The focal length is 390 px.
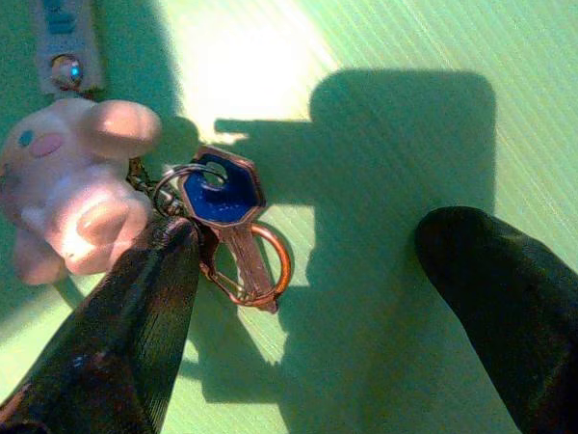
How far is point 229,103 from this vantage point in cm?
9.7

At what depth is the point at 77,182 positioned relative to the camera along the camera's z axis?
0.079 m

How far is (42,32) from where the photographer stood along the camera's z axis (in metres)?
0.091

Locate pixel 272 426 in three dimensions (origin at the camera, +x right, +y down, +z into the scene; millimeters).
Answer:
(-5, 65, 122)

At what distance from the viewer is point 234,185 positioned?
0.099 meters

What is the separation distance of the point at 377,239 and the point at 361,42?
0.051 meters

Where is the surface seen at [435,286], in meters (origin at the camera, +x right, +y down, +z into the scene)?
(0.039, 0.019, 0.104)

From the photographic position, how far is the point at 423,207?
10.2cm

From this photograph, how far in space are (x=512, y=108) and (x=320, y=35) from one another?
0.052 m

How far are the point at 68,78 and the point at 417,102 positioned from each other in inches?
3.40

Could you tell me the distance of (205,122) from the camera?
9.7 cm

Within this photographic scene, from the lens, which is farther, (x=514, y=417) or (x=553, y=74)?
(x=553, y=74)

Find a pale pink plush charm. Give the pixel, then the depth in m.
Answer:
(65, 181), 0.078 m

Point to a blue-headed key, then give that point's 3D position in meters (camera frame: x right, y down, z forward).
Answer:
[223, 198], at (-0.017, -0.005, 0.100)

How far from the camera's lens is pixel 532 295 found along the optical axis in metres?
0.074

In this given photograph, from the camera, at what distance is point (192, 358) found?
115mm

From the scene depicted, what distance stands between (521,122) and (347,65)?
4.7cm

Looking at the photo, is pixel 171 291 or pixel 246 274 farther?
pixel 246 274
